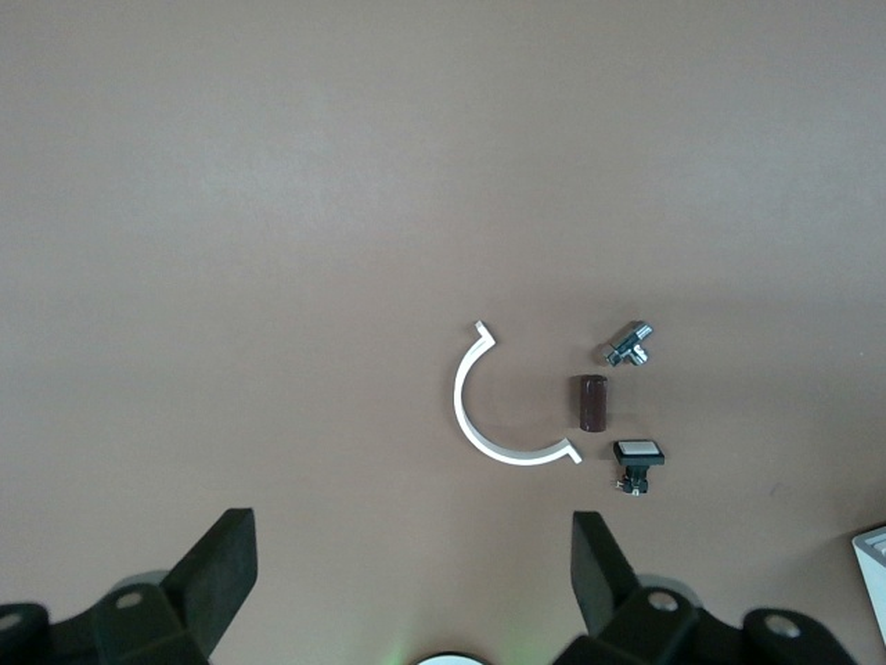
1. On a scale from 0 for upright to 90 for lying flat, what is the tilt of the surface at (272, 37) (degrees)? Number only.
90
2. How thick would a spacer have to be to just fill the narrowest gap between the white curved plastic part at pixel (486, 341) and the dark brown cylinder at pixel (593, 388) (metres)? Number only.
0.021
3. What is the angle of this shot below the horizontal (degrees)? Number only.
79
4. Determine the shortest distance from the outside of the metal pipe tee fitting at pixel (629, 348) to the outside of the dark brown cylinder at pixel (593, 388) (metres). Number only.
0.015
